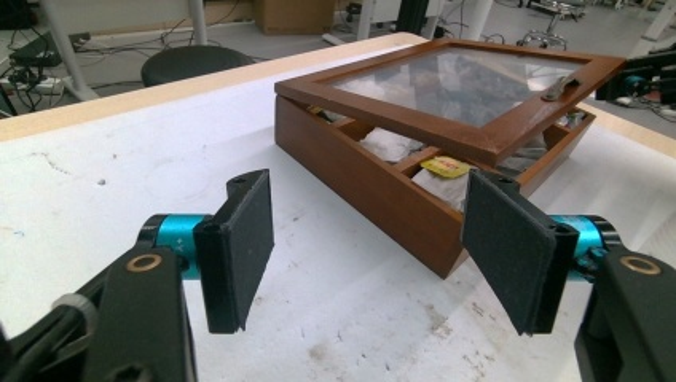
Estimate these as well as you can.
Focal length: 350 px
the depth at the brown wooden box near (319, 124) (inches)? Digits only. 10.5
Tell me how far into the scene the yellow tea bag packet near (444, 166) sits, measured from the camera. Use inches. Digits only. 9.6
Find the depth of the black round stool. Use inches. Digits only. 37.0
